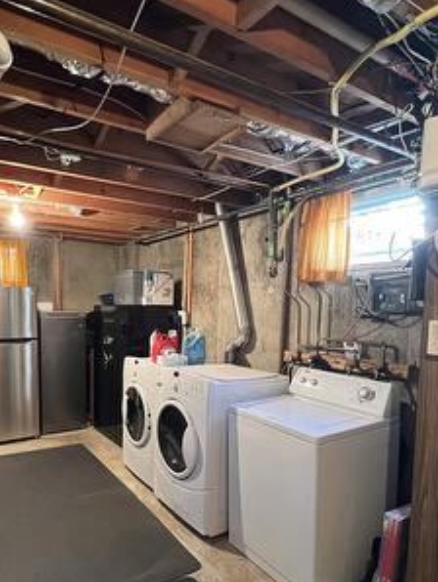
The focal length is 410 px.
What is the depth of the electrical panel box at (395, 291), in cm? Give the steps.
Edge pixels: (369, 300), (422, 300)
Actual size ≈ 29.7 cm
Apparent size = 422 - 369 = 53 px
Distance = focal length * actual size / apparent size = 410 * 29.7 / 53 = 229.8 cm
